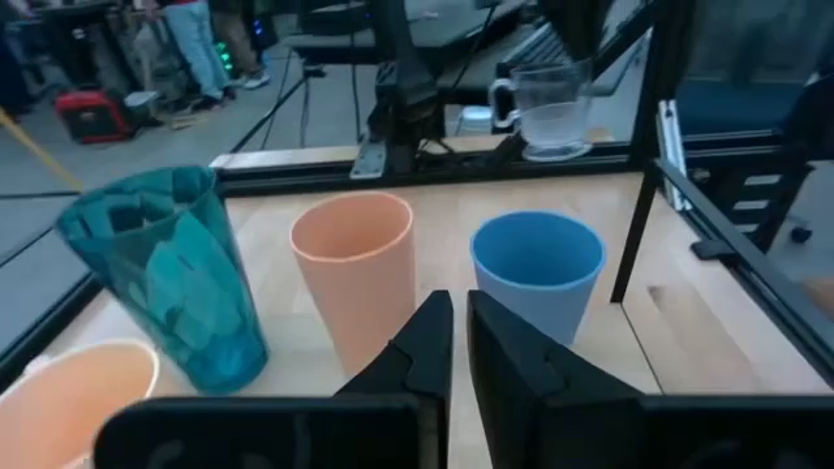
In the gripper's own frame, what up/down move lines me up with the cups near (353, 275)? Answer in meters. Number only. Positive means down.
0.047
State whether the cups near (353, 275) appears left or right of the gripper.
left
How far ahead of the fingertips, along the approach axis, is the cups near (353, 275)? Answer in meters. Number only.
0.124
